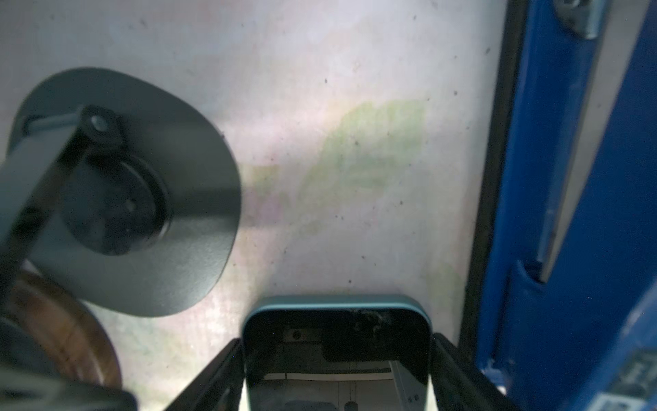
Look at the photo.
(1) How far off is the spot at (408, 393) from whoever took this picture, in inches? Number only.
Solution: 3.7
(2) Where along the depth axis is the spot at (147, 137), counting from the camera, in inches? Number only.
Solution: 3.2
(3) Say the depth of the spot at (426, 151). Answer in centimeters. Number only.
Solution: 8.5
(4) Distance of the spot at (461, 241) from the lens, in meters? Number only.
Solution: 0.092
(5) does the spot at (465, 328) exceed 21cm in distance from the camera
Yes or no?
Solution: No.
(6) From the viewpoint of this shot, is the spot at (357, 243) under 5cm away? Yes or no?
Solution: No.
